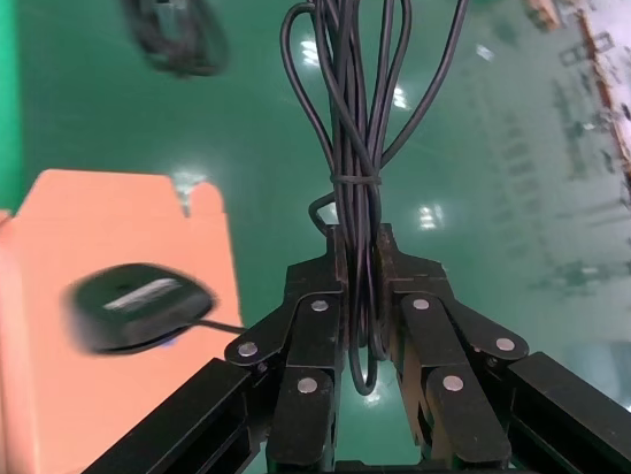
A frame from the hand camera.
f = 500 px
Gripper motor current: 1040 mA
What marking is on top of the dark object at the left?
It has a pale, blurry strip like a label or logo on its dark surface.
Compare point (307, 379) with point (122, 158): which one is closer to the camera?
point (307, 379)
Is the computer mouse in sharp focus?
No, it looks blurry
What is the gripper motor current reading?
The gripper motor current is 1040 mA.
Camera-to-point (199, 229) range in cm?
58.3 cm
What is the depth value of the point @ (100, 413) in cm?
46.0 cm
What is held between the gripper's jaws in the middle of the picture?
A bundle of black cables
